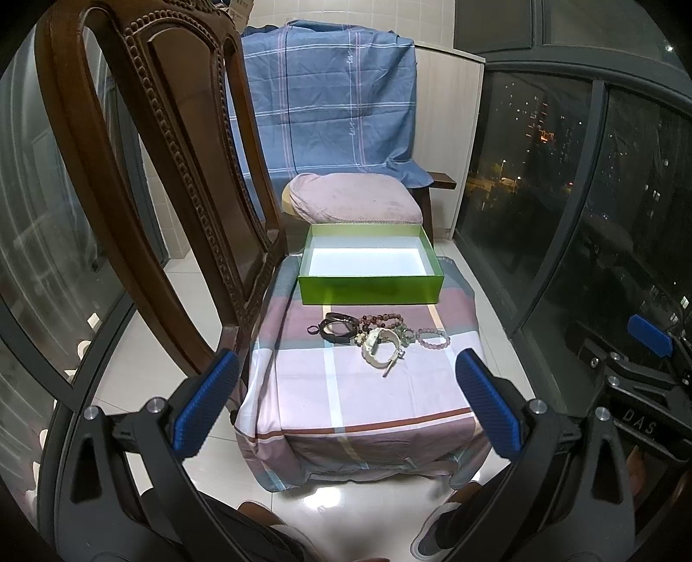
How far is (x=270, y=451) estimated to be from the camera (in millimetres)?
327

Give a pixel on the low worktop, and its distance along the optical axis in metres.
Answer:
[346, 389], 0.378 metres

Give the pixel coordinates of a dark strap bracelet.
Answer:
(336, 327)

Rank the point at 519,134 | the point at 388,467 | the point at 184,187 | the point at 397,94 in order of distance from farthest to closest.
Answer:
the point at 397,94 > the point at 519,134 > the point at 388,467 > the point at 184,187

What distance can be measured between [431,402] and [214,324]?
92.6cm

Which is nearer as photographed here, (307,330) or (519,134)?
(307,330)

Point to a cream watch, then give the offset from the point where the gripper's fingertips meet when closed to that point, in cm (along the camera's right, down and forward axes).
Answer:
(381, 352), offset (6.0, 9.7, 30.2)

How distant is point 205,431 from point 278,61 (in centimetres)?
131.3

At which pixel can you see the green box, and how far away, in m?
(370, 291), 0.497 m

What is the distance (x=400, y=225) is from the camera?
63.7 centimetres

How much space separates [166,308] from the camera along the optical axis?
0.667ft

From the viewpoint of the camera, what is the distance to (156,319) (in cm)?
19.3

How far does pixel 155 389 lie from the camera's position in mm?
707

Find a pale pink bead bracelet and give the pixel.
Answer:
(433, 338)

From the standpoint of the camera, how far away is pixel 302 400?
0.36m

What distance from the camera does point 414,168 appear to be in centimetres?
114.4

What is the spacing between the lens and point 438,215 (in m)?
1.47

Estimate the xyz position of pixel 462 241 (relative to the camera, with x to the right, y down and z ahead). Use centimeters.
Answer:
(68.9, -19.7, 145.3)

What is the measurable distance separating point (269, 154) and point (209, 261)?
0.95 meters

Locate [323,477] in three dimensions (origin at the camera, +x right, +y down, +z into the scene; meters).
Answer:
(-0.050, 0.454, 0.465)

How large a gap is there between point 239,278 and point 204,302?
87.1cm

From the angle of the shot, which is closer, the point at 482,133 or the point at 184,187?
the point at 184,187

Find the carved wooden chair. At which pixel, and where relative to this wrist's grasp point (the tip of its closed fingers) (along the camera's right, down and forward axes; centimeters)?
[170, 181], offset (-19.2, -13.7, 10.2)
